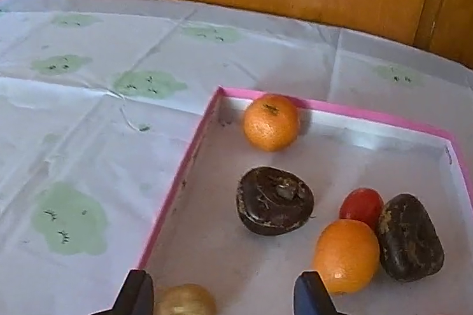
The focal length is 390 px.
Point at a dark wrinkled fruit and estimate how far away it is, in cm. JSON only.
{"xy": [272, 200], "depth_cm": 21.4}
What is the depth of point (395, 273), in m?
0.190
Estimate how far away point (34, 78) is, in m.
0.351
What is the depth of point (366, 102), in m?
0.339
